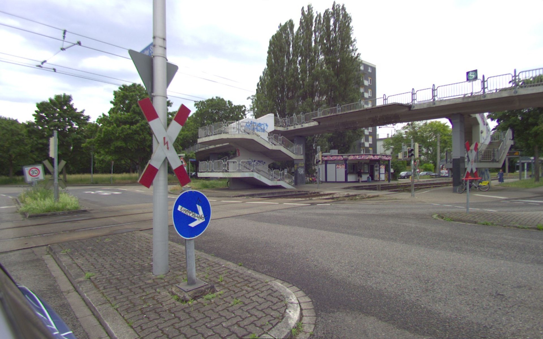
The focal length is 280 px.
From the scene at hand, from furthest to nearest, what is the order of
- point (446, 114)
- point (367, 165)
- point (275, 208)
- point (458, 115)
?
point (367, 165), point (446, 114), point (458, 115), point (275, 208)

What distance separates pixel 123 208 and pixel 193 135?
51.3 metres

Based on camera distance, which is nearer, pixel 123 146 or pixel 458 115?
pixel 458 115

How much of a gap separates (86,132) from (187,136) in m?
20.0

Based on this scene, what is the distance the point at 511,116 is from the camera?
27.4 m

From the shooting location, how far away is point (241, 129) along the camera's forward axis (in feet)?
80.2

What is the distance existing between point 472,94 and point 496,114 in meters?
15.4

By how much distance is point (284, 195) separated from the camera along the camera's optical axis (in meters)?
16.2

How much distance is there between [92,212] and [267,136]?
18475 mm

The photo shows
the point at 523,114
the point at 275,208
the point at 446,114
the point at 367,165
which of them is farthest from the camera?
the point at 367,165

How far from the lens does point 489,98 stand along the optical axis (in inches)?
665

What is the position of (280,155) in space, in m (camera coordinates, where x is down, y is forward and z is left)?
(-1.17, 25.41, -1.20)

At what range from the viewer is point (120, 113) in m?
35.6

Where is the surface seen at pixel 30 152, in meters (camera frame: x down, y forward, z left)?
(-2.43, 43.77, 36.72)

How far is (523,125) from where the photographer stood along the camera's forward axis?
2630 centimetres

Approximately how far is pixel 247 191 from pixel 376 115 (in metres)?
11.9

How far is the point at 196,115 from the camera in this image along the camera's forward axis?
51.9 metres

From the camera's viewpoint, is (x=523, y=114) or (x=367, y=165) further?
(x=367, y=165)

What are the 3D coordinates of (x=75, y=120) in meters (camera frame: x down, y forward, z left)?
(-6.83, 41.36, 28.05)

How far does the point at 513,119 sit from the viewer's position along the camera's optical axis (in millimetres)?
26447

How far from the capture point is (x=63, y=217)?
27.6 ft

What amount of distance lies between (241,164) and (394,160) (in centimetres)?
2424
